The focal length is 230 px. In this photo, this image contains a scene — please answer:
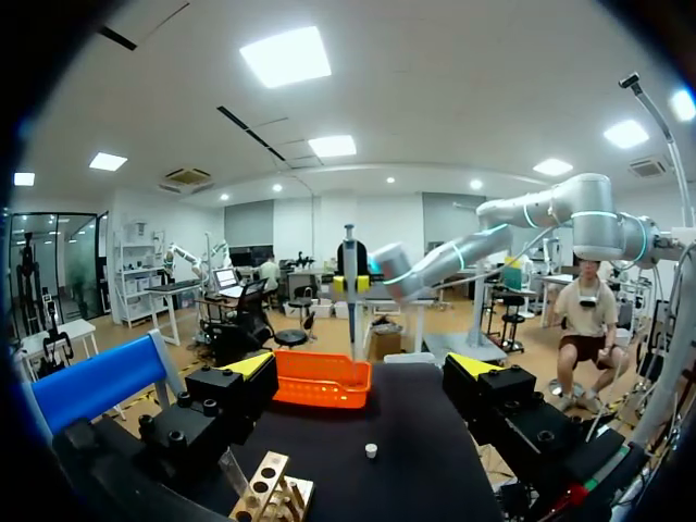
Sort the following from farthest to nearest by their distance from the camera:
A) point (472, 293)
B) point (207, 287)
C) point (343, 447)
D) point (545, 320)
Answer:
point (472, 293) → point (545, 320) → point (207, 287) → point (343, 447)

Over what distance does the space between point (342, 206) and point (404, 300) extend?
473.6 cm

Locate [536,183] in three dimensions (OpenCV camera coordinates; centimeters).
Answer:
(358.5, -179.5, 337.3)

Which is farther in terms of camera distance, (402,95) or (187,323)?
(187,323)

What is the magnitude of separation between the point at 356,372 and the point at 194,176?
429.9cm

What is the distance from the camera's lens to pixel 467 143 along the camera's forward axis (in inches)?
102.63

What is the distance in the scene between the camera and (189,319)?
10.916ft

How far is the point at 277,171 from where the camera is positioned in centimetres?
366.2

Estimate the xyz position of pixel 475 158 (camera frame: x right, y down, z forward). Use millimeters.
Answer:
(1913, -1867, 3098)

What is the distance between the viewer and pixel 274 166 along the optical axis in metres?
3.50

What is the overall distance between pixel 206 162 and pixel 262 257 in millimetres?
3041

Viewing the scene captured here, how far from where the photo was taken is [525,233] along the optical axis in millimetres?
4848

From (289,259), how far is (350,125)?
3639 millimetres

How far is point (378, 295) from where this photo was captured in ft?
6.61

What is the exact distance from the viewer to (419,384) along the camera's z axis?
59.9 cm

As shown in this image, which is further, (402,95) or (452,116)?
(452,116)

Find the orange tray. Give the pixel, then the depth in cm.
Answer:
[320, 384], 48.3 cm

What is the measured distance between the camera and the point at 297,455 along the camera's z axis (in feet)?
1.10
